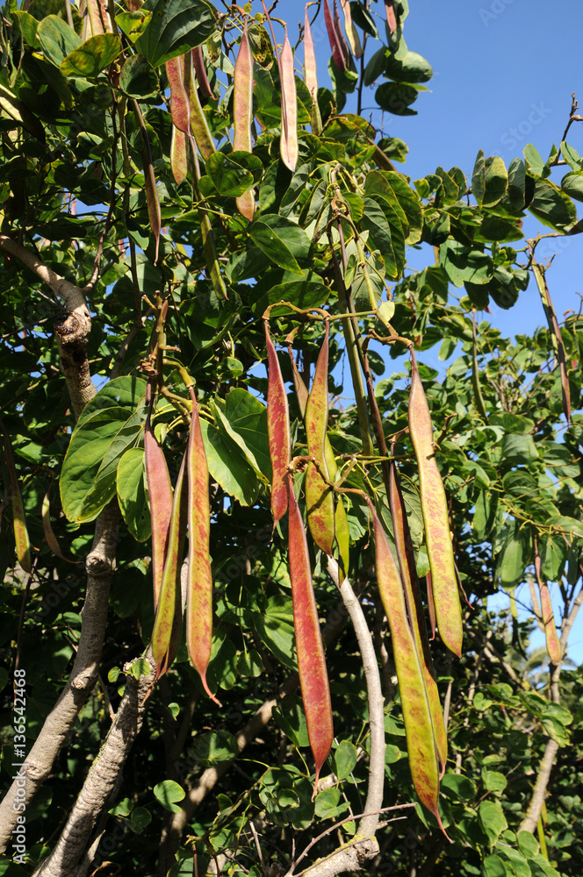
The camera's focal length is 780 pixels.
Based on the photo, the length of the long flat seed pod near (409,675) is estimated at 18.6 cm.
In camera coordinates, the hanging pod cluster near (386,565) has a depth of 46.5 cm.
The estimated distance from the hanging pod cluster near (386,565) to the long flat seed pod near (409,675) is 6.7 cm.
